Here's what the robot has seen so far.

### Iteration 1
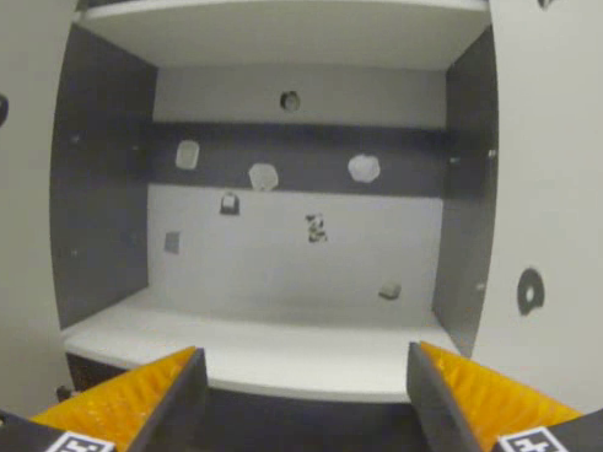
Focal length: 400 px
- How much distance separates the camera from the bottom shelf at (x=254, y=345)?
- 48.9 cm.
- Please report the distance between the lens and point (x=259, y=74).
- 60.8 cm.

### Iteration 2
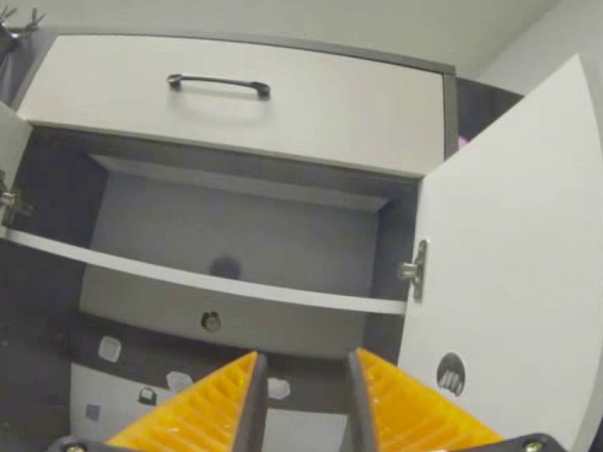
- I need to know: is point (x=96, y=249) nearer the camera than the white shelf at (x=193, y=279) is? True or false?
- False.
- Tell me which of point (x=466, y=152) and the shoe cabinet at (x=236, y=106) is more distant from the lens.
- The shoe cabinet at (x=236, y=106).
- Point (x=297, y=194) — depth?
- 62.8 cm.

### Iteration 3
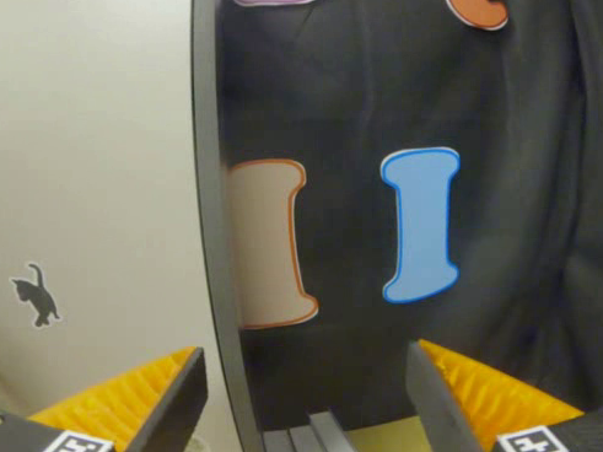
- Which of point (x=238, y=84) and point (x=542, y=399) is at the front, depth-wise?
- Point (x=542, y=399).
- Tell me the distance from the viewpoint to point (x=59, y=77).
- 23.2 cm.
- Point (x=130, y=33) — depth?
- 24.0 cm.
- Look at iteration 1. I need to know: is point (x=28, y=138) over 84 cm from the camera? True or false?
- False.

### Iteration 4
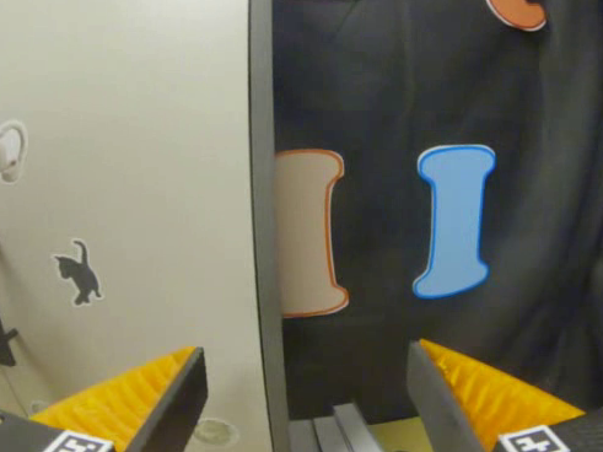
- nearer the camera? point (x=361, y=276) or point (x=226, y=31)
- Point (x=226, y=31).
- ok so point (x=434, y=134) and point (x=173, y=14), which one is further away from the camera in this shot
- Point (x=434, y=134).
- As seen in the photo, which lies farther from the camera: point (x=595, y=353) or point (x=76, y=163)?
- Point (x=595, y=353).
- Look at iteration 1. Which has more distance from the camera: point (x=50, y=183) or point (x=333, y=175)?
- Point (x=333, y=175).
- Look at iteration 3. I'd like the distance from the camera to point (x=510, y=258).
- 71.5 cm.
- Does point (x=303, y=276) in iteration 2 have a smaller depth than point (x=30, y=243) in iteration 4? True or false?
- False.
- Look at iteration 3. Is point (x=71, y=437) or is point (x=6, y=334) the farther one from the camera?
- Point (x=6, y=334).
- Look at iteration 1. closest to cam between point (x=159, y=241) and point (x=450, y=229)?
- Point (x=450, y=229).
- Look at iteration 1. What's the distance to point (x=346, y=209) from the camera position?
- 62.3 cm.
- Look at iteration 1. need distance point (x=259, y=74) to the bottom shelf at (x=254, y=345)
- 47.7 cm.
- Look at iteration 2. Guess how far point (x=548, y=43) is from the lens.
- 154.2 cm.
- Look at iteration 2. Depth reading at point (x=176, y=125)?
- 40.1 cm.
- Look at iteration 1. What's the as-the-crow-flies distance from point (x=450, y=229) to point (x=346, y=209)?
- 16.6 cm.
